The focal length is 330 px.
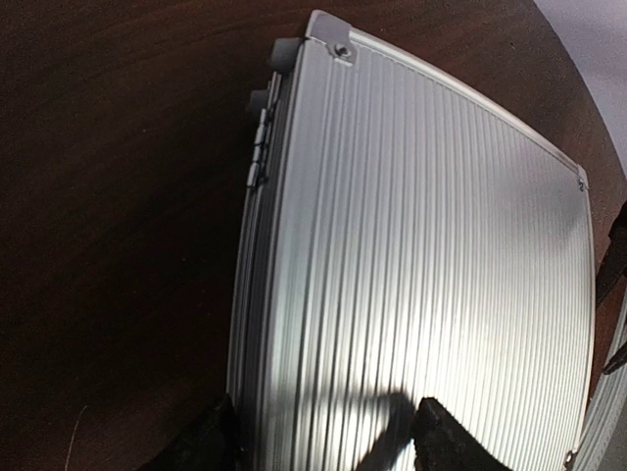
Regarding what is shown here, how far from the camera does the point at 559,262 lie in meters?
0.136

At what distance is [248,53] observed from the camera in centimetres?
15.2

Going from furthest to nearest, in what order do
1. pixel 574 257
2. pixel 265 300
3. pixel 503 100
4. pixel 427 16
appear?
pixel 503 100, pixel 427 16, pixel 574 257, pixel 265 300

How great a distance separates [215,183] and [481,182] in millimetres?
111

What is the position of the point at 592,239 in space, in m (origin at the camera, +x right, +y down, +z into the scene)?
(0.170, -0.004, 0.160)

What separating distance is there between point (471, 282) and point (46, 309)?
0.167 m

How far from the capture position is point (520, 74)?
10.81 inches

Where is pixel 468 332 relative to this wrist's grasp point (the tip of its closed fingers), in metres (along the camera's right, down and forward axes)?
(0.050, -0.023, 0.011)

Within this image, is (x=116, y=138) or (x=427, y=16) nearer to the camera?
(x=116, y=138)

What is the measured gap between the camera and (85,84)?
11.6cm

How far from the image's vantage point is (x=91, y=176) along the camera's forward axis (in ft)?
0.380

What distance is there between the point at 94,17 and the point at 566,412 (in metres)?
0.335

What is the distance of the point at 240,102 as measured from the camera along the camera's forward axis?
0.148 metres

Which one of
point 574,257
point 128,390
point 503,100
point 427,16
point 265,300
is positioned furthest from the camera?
point 503,100

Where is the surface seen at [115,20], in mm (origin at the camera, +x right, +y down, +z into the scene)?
(-110, -119, 123)

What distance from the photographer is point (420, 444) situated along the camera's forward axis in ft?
0.275

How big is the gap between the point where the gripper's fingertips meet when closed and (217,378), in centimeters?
5.8

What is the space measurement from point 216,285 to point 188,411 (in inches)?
2.24

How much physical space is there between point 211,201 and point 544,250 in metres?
0.154

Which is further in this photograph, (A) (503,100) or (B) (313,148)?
(A) (503,100)

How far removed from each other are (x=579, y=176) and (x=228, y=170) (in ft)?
0.678

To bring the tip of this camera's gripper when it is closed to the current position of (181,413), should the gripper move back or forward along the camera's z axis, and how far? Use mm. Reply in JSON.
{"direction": "forward", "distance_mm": 26}

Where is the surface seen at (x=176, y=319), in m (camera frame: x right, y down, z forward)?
(-0.060, 0.030, 0.125)

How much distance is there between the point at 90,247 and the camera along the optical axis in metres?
0.113

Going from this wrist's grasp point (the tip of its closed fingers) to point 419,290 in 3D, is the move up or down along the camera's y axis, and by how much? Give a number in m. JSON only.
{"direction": "up", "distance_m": 0.039}

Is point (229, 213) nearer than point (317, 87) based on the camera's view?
No

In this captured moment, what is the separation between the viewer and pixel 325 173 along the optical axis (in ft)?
0.294
